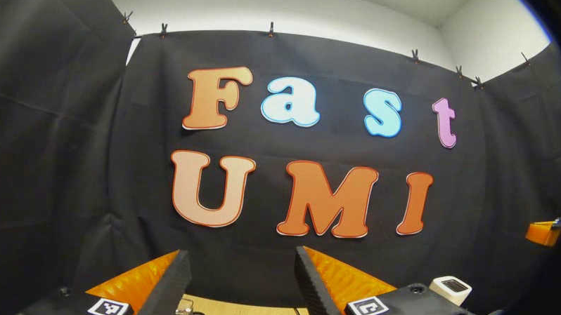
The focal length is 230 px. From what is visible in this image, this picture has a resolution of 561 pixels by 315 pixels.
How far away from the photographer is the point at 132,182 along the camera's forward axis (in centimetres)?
73.8

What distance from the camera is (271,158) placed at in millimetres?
811

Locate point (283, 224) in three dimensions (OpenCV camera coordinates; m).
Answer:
(0.018, 0.269, 0.770)

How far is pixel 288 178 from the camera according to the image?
0.80m

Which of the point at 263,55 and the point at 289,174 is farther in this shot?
the point at 263,55

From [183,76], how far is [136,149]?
16.28 inches

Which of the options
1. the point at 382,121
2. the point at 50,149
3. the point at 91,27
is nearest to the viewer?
the point at 50,149

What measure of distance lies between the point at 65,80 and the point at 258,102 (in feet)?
2.35

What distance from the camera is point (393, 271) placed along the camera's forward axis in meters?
0.78

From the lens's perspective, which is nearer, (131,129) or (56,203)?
(56,203)

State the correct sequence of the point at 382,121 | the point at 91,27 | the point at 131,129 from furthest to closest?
1. the point at 382,121
2. the point at 131,129
3. the point at 91,27

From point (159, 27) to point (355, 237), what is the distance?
158.2 centimetres

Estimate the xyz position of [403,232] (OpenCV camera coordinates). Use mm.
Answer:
(539, 358, 807)

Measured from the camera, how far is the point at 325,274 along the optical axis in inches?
4.31

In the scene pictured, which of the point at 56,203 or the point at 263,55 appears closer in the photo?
the point at 56,203

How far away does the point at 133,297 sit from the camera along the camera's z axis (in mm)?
70

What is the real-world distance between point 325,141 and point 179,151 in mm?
555

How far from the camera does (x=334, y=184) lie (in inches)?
31.90

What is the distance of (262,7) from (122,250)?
67.78 inches

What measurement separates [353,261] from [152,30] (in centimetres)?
167.0

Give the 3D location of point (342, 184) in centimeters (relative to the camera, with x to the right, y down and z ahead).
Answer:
(23.5, 11.5, 81.2)

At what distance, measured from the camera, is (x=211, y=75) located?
2.822 ft

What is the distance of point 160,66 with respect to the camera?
2.794ft
